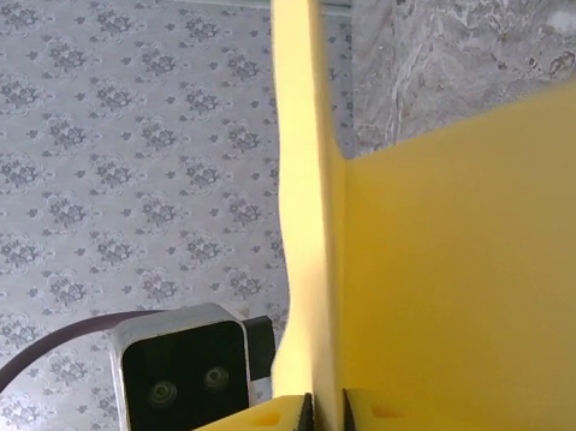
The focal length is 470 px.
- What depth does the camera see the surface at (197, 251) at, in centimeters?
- 72.1 cm from the camera.
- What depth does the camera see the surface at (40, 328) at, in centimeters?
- 68.3 cm from the camera.
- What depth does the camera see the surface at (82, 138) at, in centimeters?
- 71.1 cm from the camera.
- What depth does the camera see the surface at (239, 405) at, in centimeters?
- 17.1 cm from the camera.
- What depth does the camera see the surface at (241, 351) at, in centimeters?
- 17.0 cm from the camera.
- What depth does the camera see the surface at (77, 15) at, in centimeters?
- 72.4 cm from the camera.
